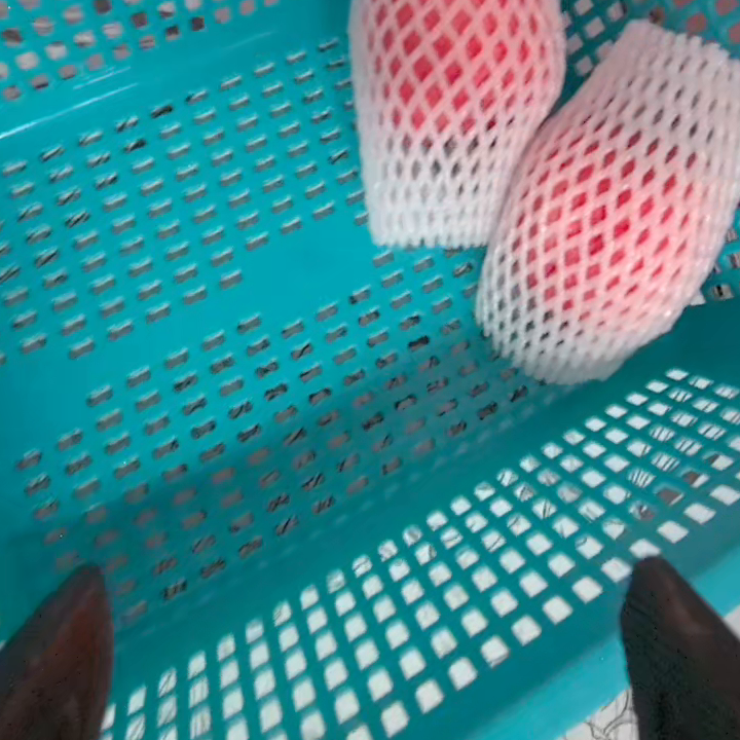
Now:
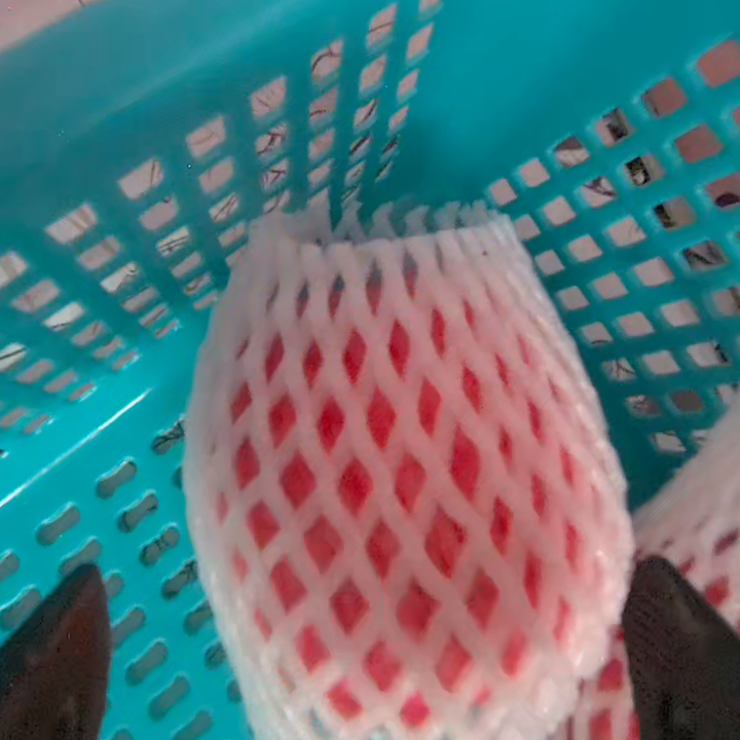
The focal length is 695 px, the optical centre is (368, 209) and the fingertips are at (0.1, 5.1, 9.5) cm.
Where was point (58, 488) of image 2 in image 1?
[266, 52]
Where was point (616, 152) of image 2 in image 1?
out of view
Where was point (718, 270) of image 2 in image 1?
out of view
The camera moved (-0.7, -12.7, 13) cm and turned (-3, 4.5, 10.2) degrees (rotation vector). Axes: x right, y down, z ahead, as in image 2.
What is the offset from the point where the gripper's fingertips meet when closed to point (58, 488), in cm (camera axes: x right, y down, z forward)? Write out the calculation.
In image 1: (266, 52)
Lens distortion: small, but non-square pixels can throw off triangulation
Estimated depth ≈ 16.0 cm
Right of the camera ≈ -7.1 cm
Down from the camera ≈ 6.0 cm
Offset = (right, down, depth) − fingertips = (-7.1, 6.0, 16.0) − (0.1, 5.1, 9.5) = (-7.2, 0.9, 6.5) cm
Would closing now pinch that exact spot? no
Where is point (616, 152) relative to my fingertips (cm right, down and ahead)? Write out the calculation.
In image 1: out of view, so can't triangulate
Estimated depth ≈ 14.7 cm
Right of the camera = (x − centre x) × depth / focal length = (616 − 368) × 14.7 / 695 = 5.2 cm
Down from the camera = (y − centre y) × depth / focal length = (152 − 209) × 14.7 / 695 = -1.2 cm
Offset = (right, down, depth) − fingertips = (5.2, -1.2, 14.7) − (0.1, 5.1, 9.5) = (5.1, -6.3, 5.2) cm
Would closing now pinch that exact spot? no
